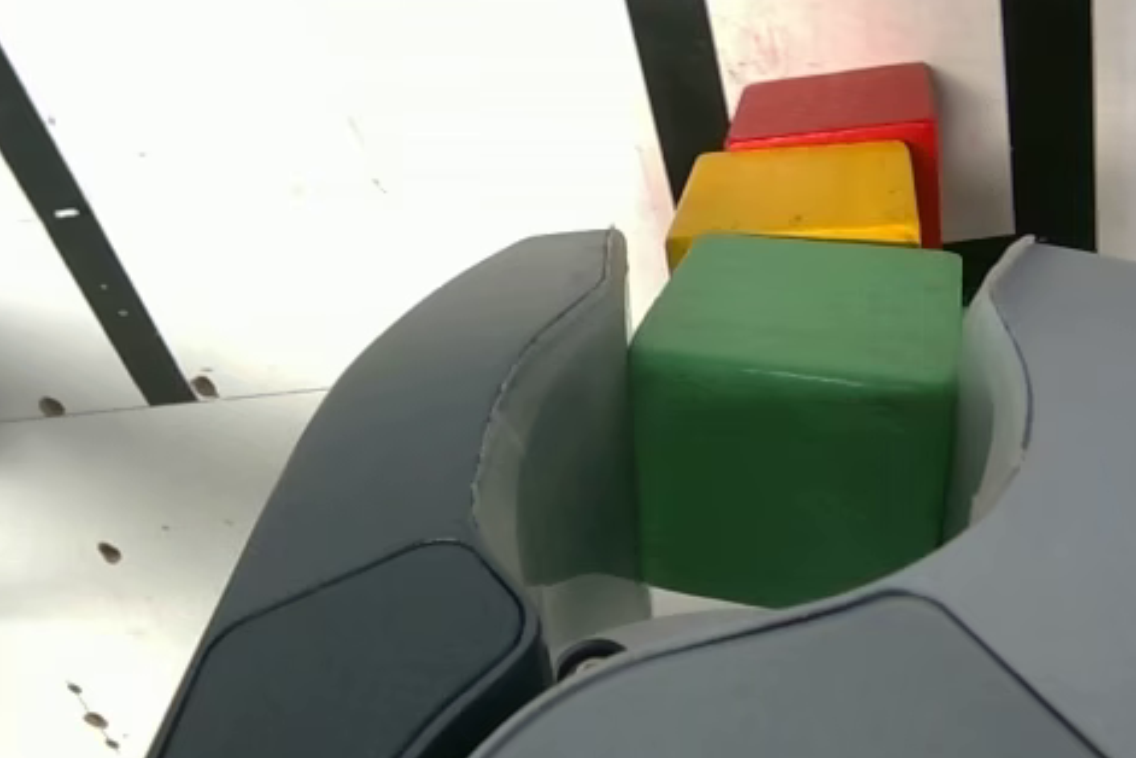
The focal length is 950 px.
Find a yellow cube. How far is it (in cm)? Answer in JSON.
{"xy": [823, 191], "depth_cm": 16.4}
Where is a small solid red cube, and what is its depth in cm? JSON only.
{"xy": [883, 102], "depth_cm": 18.9}
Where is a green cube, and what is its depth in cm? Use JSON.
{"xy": [792, 363], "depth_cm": 11.2}
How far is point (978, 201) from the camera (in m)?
0.221
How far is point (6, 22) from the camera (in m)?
0.247
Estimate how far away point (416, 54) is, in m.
0.229
